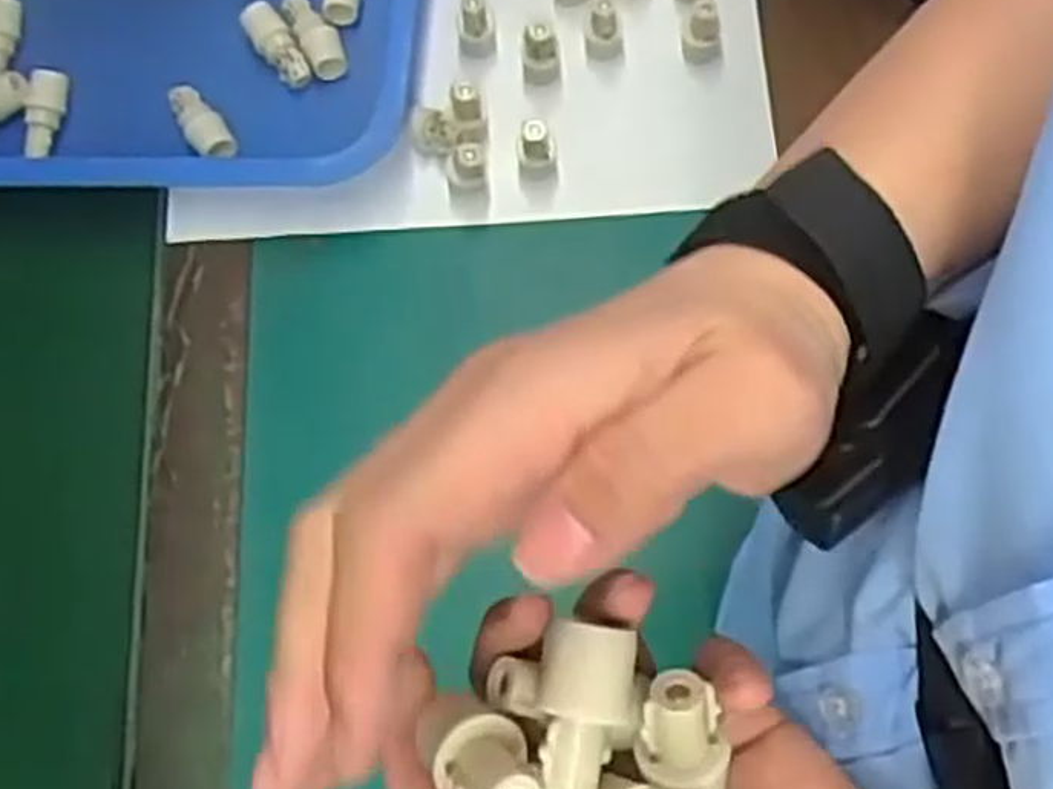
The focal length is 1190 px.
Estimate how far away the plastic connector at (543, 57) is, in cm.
69.0
